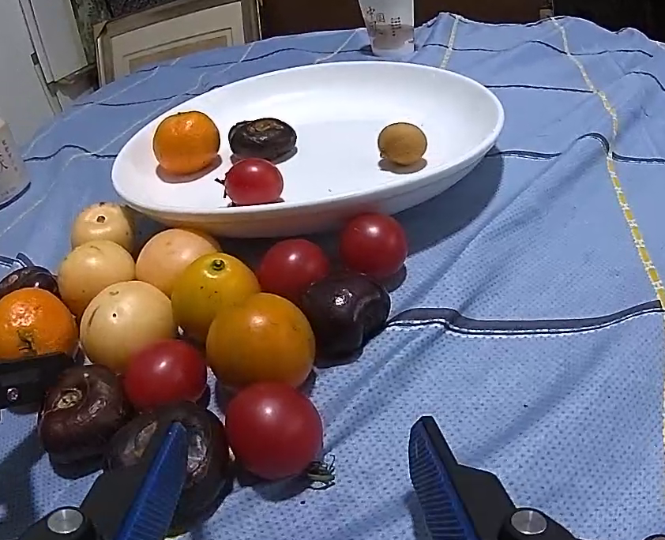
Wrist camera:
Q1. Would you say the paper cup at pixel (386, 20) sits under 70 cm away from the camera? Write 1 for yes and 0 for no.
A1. 1

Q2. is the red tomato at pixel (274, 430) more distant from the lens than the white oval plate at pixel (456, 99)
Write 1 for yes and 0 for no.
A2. 0

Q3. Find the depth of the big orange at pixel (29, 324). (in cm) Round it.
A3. approximately 17 cm

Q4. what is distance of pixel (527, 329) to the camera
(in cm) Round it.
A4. approximately 18 cm

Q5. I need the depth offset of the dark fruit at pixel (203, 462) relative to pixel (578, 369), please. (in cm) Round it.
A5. approximately -3 cm

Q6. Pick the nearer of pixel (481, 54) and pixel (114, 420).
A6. pixel (114, 420)

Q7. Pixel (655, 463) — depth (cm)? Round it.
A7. approximately 12 cm

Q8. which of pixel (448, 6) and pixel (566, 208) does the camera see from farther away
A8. pixel (448, 6)

